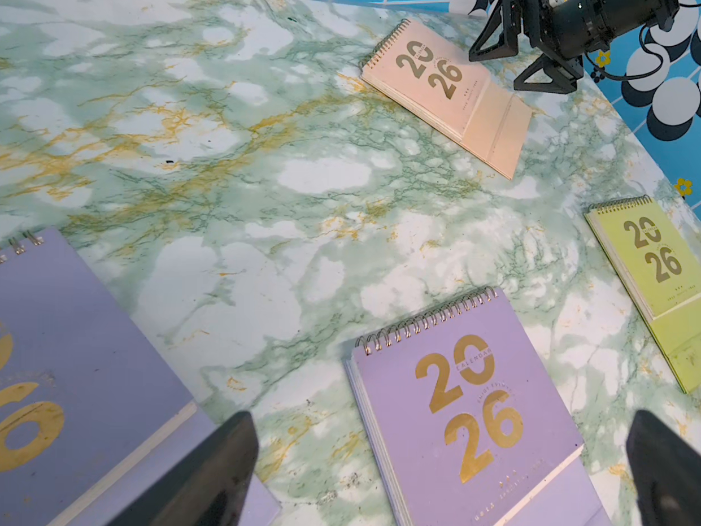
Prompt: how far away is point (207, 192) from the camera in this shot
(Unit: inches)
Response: 12.9 in

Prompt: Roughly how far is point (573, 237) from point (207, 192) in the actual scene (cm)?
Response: 38.4 cm

